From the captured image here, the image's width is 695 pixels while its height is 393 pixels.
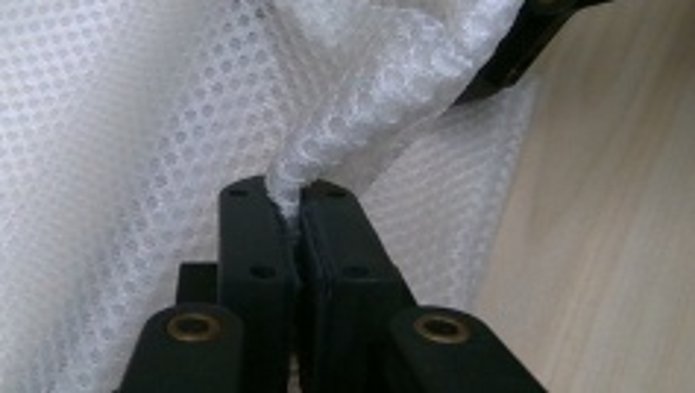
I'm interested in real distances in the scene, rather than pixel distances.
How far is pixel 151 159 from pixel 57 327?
0.049 meters

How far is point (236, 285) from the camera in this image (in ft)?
0.268

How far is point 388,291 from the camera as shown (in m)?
0.082

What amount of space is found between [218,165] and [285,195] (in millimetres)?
53

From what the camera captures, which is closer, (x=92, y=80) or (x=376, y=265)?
(x=376, y=265)

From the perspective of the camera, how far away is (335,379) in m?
0.083

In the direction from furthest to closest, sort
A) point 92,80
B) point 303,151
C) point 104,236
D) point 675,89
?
1. point 675,89
2. point 92,80
3. point 104,236
4. point 303,151

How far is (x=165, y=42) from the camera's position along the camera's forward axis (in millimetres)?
174

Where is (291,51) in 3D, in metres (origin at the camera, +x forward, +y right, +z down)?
(0.155, -0.014, -0.035)

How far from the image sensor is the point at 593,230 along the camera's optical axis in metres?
0.195

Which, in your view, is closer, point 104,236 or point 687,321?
point 104,236

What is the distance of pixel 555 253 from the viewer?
0.190m

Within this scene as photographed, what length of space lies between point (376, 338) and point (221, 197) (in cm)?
3.9

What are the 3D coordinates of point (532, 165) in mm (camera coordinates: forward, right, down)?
(201, 53, -9)

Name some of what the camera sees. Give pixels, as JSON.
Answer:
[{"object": "mesh bag", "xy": [42, 127]}]

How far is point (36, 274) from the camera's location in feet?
0.513

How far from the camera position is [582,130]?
0.683 ft

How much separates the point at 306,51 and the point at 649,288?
0.116m
